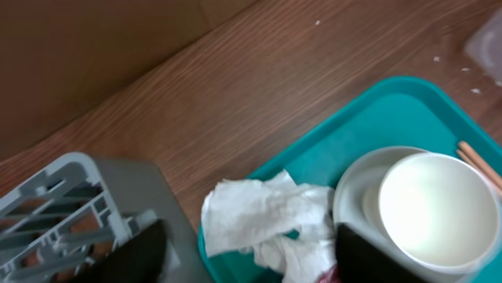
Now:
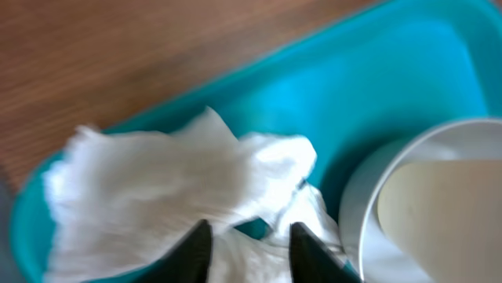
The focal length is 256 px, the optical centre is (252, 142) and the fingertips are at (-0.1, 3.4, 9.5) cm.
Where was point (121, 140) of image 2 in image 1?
[239, 183]
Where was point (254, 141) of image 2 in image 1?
[304, 186]
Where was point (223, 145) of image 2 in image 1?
[288, 188]
